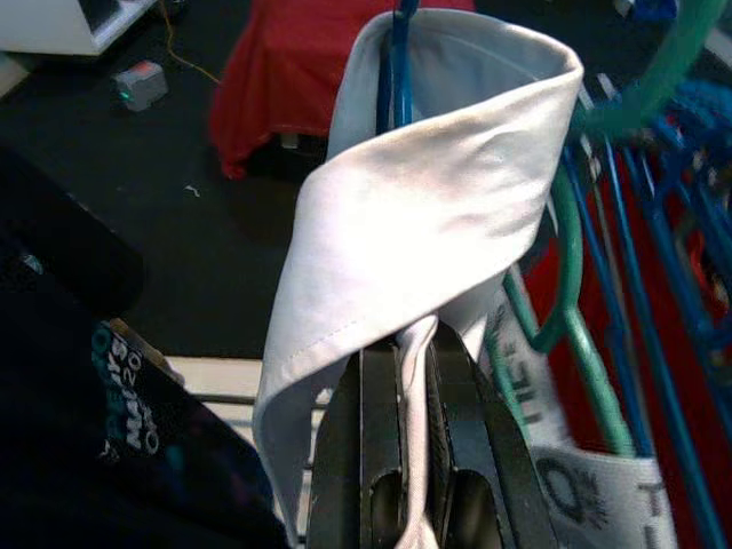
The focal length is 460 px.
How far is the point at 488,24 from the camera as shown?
0.140 m

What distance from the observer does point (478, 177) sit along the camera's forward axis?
3.67 inches

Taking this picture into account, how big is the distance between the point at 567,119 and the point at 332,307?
6.3 cm

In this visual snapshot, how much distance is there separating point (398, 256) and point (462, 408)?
32 mm

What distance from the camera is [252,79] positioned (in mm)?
1084

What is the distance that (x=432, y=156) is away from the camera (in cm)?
9.1

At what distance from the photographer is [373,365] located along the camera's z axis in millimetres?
81

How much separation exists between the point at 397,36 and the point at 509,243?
0.093 metres

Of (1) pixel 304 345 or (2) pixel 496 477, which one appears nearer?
(2) pixel 496 477

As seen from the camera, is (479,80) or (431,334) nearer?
(431,334)

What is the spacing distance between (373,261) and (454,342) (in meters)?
0.022

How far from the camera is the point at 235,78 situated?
3.750ft

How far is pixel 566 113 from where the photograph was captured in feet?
0.315

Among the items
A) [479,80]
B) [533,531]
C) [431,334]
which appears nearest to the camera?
[533,531]

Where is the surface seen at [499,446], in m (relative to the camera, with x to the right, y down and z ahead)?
(0.020, 0.027, 0.069)

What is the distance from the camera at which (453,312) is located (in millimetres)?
93

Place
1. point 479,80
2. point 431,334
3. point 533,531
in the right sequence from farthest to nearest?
point 479,80 > point 431,334 > point 533,531

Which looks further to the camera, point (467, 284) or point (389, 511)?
point (467, 284)

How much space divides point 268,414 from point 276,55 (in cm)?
106.5

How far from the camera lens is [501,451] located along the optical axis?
0.069m

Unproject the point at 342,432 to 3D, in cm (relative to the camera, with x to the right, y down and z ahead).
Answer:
(-0.4, 2.6, 7.2)

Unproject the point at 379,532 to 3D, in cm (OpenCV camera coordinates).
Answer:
(0.1, 3.7, 6.5)
